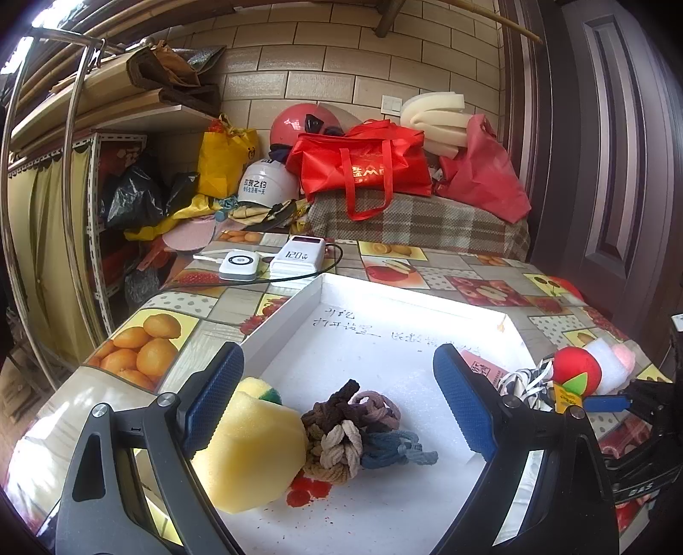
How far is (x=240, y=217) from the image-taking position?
2.469 ft

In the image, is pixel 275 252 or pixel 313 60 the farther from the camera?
pixel 313 60

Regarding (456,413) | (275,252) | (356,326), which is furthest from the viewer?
(275,252)

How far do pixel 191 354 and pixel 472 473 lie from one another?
259 mm

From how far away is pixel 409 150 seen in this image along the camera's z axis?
65.4 centimetres

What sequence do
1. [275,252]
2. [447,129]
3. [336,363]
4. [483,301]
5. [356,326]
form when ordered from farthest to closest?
[447,129] > [275,252] > [483,301] > [356,326] > [336,363]

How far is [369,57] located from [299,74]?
30.2cm

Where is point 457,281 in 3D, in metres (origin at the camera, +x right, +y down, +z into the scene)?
(0.231, 0.004, 0.468)

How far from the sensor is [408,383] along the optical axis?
21.9cm

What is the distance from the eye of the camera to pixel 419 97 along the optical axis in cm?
67.7

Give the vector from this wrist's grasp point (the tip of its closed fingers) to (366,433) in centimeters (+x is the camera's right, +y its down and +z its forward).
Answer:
(1.8, 5.7, 0.6)

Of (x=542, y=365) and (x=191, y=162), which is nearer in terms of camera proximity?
(x=542, y=365)

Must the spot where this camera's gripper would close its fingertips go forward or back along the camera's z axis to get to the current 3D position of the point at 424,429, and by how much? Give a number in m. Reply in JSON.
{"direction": "forward", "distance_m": 0.040}

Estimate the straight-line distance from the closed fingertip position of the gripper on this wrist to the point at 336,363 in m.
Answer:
0.116

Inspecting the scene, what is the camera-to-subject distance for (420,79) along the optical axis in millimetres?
829

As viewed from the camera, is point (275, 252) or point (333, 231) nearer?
point (275, 252)

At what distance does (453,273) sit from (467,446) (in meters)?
0.410

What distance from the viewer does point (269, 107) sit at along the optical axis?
2.859 ft

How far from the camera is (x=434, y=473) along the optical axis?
0.437ft

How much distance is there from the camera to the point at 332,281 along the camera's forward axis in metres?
0.332

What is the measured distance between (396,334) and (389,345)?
0.023 m

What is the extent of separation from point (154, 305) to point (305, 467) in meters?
0.273

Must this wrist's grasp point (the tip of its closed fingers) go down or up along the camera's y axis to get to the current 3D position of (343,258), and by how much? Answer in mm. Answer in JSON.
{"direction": "up", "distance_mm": 75}

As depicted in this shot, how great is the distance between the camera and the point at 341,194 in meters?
0.702

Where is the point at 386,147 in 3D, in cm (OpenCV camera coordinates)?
(13.3, -35.6, 64.1)

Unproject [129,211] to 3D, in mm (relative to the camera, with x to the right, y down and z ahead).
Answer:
(-677, -220, 635)

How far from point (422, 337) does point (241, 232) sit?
476 millimetres
